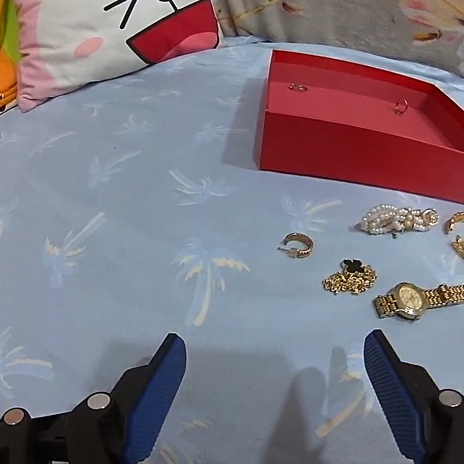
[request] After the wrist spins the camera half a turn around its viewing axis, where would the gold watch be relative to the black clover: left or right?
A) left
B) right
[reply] A)
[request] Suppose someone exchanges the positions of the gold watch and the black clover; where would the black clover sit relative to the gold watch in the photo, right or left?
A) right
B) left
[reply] A)
